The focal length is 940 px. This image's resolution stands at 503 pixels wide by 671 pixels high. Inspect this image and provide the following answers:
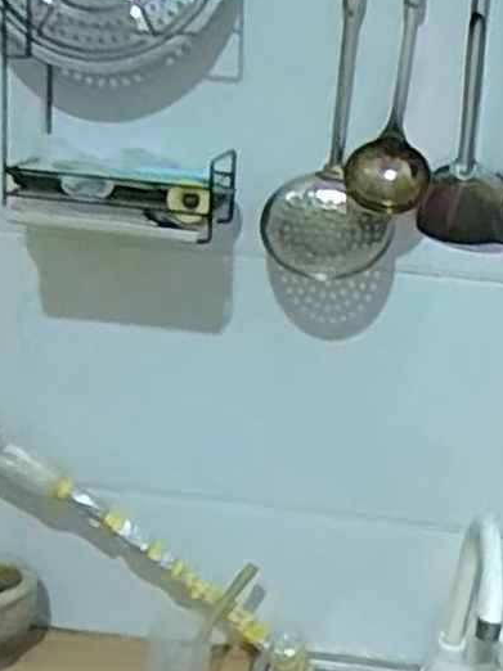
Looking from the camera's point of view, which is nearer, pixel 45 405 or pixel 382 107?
pixel 382 107

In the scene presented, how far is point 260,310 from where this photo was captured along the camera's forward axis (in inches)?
40.18

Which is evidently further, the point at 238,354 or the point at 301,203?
the point at 238,354

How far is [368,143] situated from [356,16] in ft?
0.40

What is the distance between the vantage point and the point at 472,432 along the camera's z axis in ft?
3.41

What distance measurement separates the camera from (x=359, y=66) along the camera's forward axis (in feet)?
3.01

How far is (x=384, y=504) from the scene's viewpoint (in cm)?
108.4

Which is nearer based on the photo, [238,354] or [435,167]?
[435,167]

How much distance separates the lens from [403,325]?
1.00 m

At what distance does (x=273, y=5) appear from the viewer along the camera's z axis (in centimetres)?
91.1

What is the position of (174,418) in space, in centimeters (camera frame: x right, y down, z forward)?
(-8.5, 9.2, 104.6)

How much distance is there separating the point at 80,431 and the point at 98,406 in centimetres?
3.4

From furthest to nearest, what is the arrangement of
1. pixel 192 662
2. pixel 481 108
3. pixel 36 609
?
1. pixel 36 609
2. pixel 192 662
3. pixel 481 108

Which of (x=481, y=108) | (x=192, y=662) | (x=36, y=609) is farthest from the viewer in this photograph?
(x=36, y=609)

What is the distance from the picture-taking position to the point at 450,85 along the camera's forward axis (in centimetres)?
89.3

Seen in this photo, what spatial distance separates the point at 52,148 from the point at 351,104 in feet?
1.00

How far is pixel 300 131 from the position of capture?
0.95m

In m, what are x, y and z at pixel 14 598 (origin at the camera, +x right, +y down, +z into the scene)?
(-0.263, 0.293, 1.063)

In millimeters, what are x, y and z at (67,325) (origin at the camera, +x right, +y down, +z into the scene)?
(-192, -10, 995)

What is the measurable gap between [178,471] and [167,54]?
45.3cm

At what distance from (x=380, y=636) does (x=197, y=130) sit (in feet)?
2.01

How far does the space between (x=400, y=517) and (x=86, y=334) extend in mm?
414

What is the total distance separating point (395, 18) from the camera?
897mm
